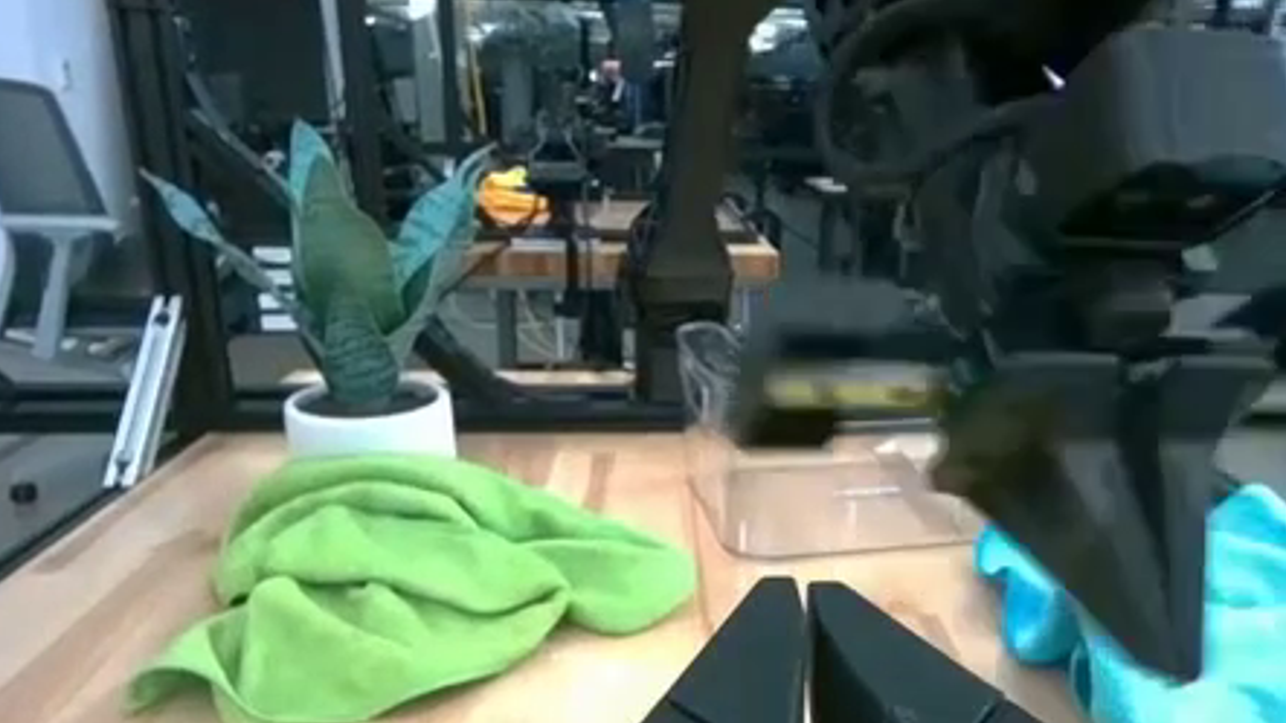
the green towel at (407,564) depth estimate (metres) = 0.44
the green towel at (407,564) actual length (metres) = 0.23
